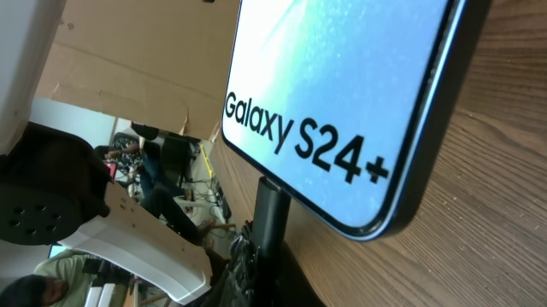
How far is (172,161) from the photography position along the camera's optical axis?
3381mm

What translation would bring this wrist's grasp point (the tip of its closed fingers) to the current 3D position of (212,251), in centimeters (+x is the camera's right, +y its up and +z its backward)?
(-8.7, -11.3, -31.8)

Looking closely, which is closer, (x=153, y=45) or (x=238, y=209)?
(x=238, y=209)

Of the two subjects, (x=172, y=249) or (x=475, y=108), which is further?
(x=172, y=249)

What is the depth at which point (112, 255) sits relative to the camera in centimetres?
29.1

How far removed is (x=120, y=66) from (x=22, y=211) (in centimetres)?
59.4

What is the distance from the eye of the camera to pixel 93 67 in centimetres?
68.6

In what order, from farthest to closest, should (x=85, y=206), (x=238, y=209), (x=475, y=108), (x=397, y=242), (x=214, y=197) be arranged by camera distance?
(x=214, y=197), (x=238, y=209), (x=397, y=242), (x=475, y=108), (x=85, y=206)

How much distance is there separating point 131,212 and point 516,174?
0.373 meters

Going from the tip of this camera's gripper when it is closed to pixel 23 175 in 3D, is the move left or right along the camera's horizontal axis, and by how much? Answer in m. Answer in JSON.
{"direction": "left", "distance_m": 0.188}

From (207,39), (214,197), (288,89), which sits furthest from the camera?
(214,197)

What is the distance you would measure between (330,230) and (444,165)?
0.607 feet

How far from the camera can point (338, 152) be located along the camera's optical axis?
5.3cm

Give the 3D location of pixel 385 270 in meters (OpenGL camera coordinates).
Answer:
(0.136, -0.142, -0.330)

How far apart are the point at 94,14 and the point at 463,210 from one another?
80.2 centimetres

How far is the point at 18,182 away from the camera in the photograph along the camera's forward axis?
0.671 ft

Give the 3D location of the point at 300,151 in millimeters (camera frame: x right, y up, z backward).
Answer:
(7, 0, -62)

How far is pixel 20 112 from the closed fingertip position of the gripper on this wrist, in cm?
21.9

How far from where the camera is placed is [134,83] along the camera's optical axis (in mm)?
742

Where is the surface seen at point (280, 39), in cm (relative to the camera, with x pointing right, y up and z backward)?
(0.3, 3.0, -7.2)

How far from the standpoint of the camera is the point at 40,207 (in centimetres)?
22.1

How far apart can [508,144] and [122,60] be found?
786 mm

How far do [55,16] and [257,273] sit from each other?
0.216 meters

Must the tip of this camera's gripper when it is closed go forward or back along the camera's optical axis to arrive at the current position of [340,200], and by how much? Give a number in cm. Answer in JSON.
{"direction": "back", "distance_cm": 4.3}

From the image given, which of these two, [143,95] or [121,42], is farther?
[143,95]

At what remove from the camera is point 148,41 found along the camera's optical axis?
2.336ft

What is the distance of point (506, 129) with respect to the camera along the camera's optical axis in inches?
10.22
